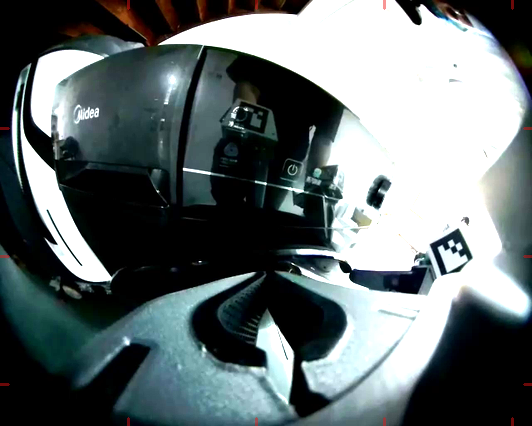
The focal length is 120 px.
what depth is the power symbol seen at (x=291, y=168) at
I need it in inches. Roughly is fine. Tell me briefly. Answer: Roughly 4 in from the viewpoint.
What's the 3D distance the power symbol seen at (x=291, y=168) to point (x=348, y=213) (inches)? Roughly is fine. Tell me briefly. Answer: I get 5 in.
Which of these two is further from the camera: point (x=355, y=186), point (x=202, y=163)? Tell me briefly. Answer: That would be point (x=355, y=186).
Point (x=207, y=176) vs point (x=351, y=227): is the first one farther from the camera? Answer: no
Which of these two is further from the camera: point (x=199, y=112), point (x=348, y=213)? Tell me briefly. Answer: It would be point (x=348, y=213).
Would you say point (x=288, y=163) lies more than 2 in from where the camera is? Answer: yes
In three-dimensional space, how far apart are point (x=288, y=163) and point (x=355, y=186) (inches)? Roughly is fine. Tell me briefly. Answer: I'd say 4 in.
